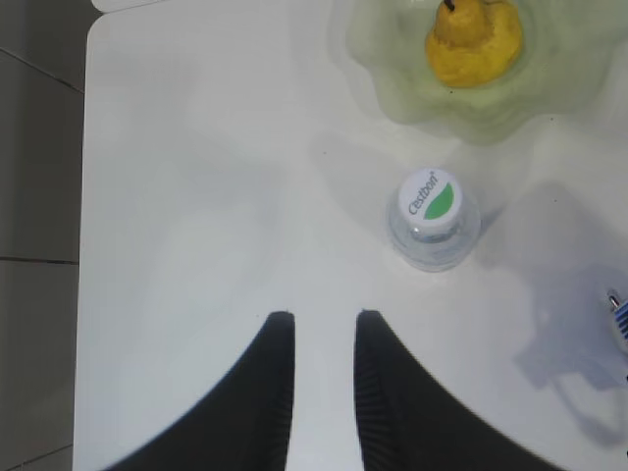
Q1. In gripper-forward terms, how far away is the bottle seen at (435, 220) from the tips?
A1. 12.3 centimeters

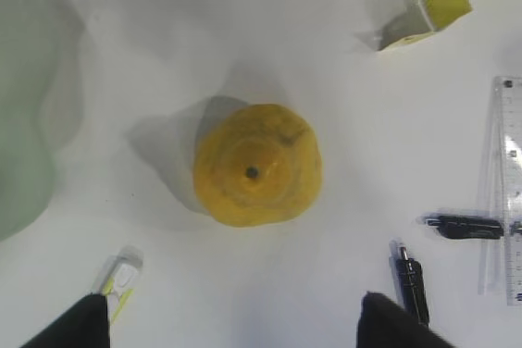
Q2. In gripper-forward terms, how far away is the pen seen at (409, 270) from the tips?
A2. 16.8 centimeters

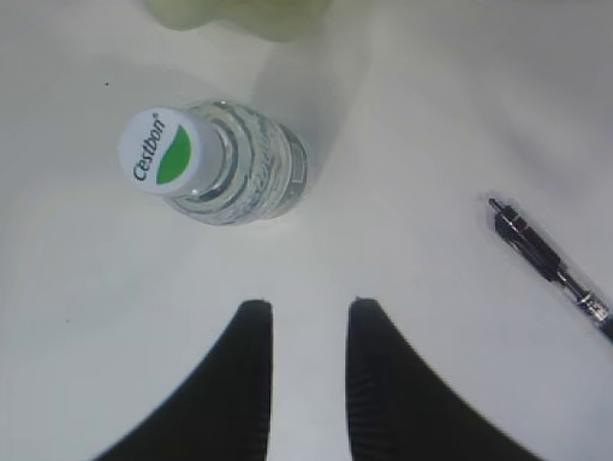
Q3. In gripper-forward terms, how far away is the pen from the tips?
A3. 21.3 centimeters

